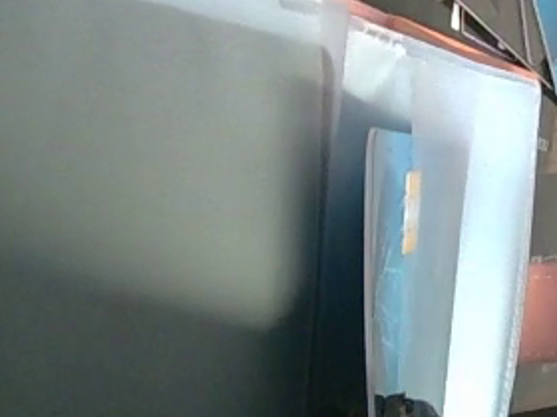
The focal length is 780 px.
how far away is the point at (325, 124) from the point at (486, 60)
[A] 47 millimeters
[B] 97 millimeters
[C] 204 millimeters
A
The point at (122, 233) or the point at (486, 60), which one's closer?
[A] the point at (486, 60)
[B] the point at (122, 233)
B
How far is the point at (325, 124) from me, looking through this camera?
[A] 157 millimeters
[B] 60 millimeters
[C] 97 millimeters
C
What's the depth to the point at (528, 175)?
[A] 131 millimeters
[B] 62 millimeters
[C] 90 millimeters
A
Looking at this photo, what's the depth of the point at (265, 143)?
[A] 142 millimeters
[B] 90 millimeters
B
